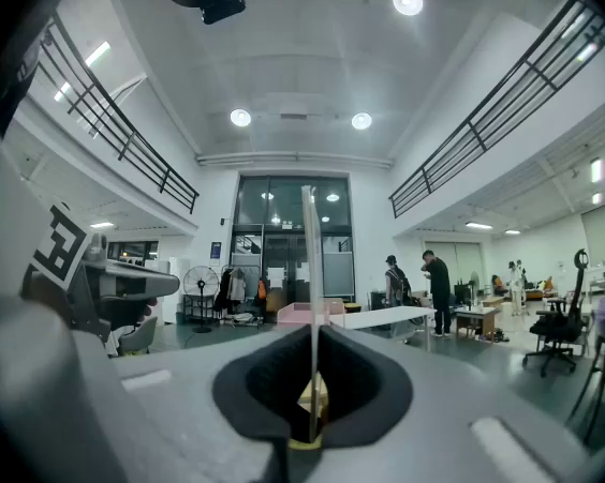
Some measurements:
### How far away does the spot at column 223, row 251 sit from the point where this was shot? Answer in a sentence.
The range from the camera to the spot at column 223, row 251 is 403.8cm.

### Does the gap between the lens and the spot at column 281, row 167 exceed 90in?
yes

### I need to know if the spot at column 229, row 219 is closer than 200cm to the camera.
no

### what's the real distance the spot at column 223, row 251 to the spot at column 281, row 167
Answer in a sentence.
Going straight from the spot at column 223, row 251 to the spot at column 281, row 167 covers 289.2cm.

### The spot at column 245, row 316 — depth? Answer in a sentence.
The spot at column 245, row 316 sits 369.6cm from the camera.

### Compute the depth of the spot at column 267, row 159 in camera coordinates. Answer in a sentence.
Seen from the camera, the spot at column 267, row 159 lies at a depth of 452.5cm.

